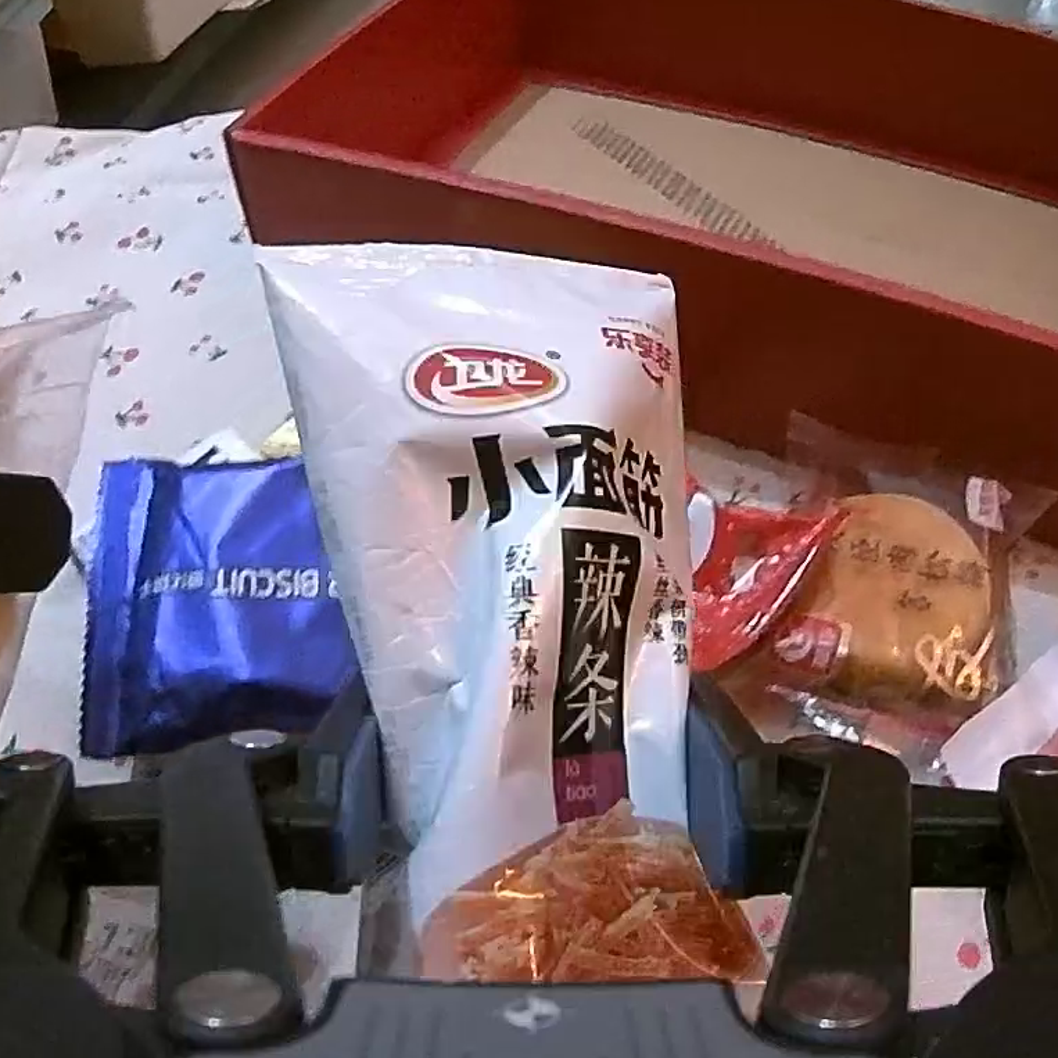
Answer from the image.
Measured against the round pastry seen at (902, 588), does the red box seen at (347, 155) sit left or right in the frame?
A. right
B. left
B.
width of the tall white spicy-strip bag seen at (486, 406) less than 10 cm?
A. Yes
B. No
A.
Which side is the tall white spicy-strip bag seen at (486, 406) on compared to the round pastry seen at (902, 588) in the image, right or left?
A. left
B. right
A.
Which way along the image's horizontal axis does the tall white spicy-strip bag seen at (486, 406) need to go to meet the blue biscuit pack seen at (215, 619)? Choose left or right.
A. left
B. right
A.
Tell me whether the round pastry seen at (902, 588) needs to go down or up in the image to reach the tall white spicy-strip bag seen at (486, 406).
A. up
B. down
A.
